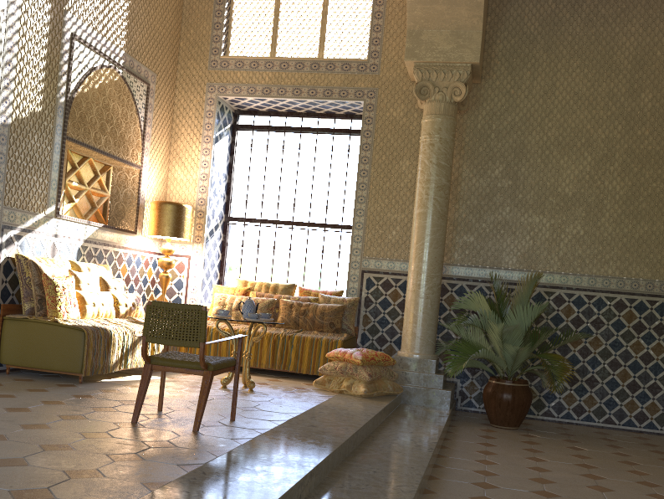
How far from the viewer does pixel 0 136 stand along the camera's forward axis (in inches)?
375

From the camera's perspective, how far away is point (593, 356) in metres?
12.4

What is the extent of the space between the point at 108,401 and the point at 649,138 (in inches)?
376

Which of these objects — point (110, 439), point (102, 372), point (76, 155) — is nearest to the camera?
point (110, 439)

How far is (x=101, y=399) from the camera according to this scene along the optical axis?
8.32m

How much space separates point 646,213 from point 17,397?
9948 mm

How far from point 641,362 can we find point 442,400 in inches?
137

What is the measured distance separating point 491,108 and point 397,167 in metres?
1.89

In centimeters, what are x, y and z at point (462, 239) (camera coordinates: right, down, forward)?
(227, -16, 1300)

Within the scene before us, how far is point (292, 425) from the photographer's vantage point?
7.76 metres

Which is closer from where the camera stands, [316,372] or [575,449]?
[575,449]

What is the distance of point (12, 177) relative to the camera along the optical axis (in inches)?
385

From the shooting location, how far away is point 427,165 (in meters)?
12.3

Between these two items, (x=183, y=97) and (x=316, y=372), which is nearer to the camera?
(x=316, y=372)

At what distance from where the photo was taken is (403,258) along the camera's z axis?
13.2 metres

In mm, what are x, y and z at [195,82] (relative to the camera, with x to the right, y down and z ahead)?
(-2588, -3143, 14307)

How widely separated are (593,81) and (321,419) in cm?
791

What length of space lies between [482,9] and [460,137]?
2.18 m

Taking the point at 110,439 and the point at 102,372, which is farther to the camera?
the point at 102,372

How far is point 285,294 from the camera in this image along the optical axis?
1334 cm

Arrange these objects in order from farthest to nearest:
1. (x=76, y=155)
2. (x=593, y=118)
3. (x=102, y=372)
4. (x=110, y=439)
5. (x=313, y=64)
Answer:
1. (x=313, y=64)
2. (x=593, y=118)
3. (x=76, y=155)
4. (x=102, y=372)
5. (x=110, y=439)

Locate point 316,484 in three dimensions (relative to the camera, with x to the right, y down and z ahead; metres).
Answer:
(-0.13, 1.96, 6.06)

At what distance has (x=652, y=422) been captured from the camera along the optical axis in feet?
39.6
